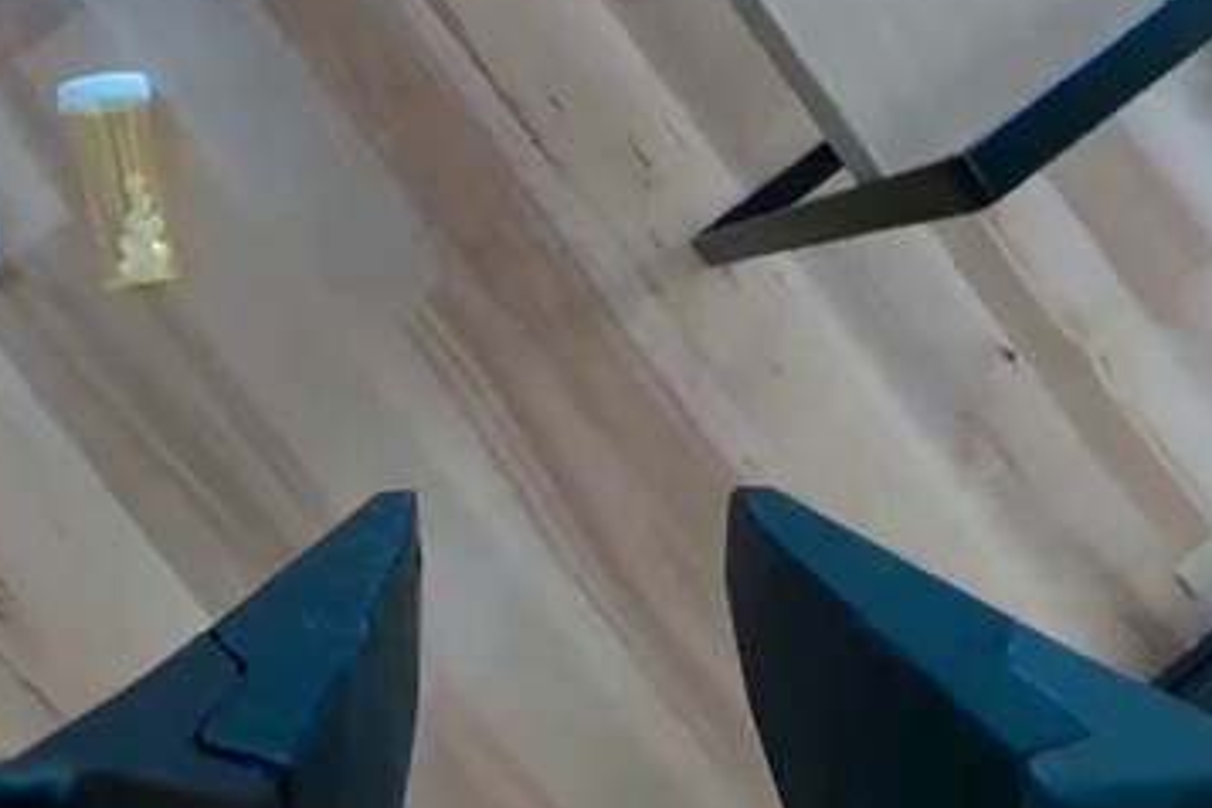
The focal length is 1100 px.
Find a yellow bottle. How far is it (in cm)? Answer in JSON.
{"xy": [117, 174], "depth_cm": 34.9}
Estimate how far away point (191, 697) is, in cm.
6.5
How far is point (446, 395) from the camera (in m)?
0.36
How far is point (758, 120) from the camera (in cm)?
36.9
